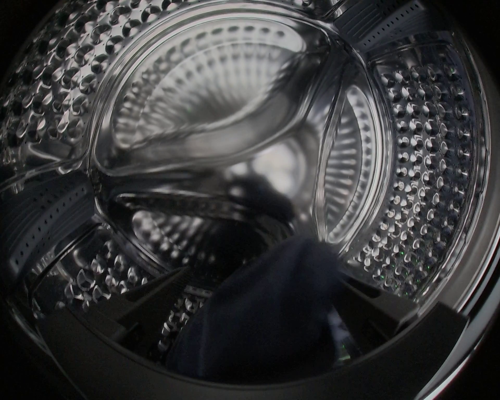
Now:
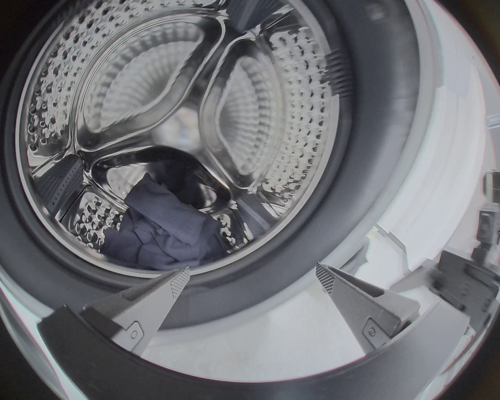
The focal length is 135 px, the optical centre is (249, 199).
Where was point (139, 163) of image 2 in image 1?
[191, 213]
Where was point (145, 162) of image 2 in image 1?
[200, 212]
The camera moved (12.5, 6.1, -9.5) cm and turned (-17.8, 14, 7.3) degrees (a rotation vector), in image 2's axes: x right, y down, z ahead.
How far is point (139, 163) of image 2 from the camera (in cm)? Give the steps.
Match in image 1: (191, 213)
Lens distortion: too large to triangulate
Estimated depth ≈ 23.9 cm
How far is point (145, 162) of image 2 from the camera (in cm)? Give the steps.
Match in image 1: (200, 212)
Lens distortion: too large to triangulate
Estimated depth ≈ 24.2 cm
